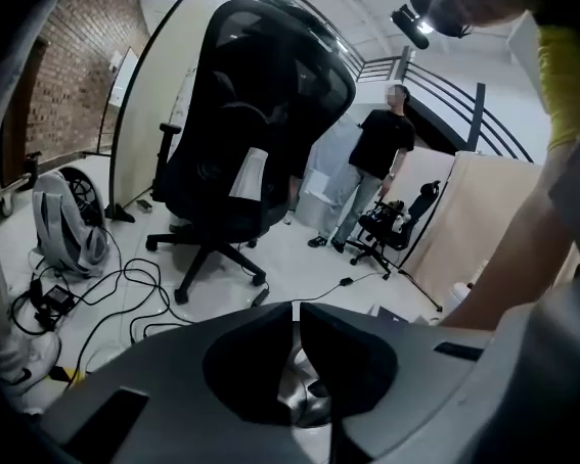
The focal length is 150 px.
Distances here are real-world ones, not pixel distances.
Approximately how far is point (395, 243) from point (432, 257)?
694 millimetres

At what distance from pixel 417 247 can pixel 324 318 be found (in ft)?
6.982

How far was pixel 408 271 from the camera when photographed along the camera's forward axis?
1.594 metres

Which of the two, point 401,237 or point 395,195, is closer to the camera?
point 401,237

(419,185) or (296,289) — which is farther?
(419,185)

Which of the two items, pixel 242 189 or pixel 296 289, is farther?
pixel 296 289

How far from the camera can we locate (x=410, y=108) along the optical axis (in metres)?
1.813

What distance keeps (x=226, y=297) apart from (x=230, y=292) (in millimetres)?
37

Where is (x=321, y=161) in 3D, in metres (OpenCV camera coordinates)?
(0.460, -1.034, 2.108)

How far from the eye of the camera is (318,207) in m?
1.853

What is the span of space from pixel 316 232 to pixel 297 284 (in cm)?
104.7

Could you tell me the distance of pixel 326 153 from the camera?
2.076m

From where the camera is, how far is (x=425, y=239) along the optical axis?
4.857 feet

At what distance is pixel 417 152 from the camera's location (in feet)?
5.378

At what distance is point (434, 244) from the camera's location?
53.74 inches

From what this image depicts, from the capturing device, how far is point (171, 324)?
0.432 meters

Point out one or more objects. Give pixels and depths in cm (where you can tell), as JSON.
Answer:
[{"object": "black office chair", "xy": [240, 117]}, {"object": "person", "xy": [378, 161], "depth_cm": 114.9}]

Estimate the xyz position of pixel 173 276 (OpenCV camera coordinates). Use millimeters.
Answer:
(-530, 205, 607)
